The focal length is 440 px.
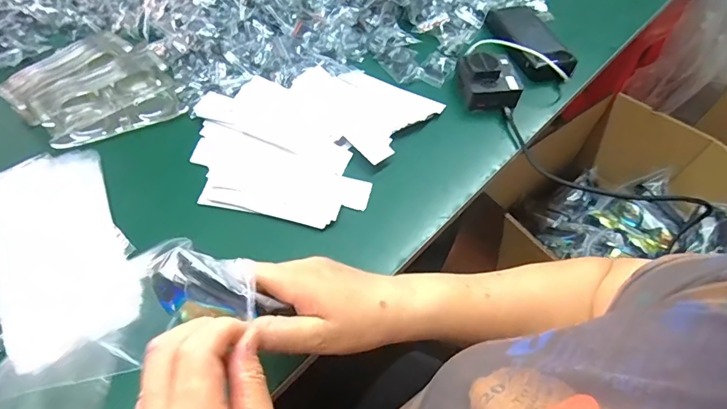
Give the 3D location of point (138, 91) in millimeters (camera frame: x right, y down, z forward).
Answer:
(-290, -145, 570)

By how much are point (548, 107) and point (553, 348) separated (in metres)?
0.45

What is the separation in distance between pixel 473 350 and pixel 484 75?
0.40 meters

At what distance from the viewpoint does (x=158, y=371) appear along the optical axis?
0.23 m

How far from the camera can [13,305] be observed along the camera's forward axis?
398 mm

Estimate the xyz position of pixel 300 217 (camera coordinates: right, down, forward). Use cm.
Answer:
(-6.8, 1.4, 47.7)

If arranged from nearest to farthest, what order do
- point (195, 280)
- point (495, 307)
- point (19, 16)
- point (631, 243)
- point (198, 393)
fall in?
point (198, 393) < point (195, 280) < point (495, 307) < point (19, 16) < point (631, 243)

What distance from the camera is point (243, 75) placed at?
595mm

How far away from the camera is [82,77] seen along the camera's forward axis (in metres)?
0.56

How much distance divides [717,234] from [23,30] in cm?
116.7

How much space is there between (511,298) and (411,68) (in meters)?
0.39

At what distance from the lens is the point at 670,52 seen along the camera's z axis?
127.3cm

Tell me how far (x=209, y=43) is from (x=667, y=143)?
81.9 centimetres

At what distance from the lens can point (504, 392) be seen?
0.24 metres

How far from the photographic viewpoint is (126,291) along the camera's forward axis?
1.394 ft

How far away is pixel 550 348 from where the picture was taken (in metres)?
0.25

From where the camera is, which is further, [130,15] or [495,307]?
[130,15]

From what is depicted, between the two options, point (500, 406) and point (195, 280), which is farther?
point (195, 280)

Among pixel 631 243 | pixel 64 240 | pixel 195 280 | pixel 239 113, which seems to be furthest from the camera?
pixel 631 243

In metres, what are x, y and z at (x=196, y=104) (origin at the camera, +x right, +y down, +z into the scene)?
(-0.214, -0.128, 0.567)

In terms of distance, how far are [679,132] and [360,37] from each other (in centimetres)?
60.4

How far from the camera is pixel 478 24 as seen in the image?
0.72 meters

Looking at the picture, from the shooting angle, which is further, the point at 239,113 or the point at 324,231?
the point at 239,113
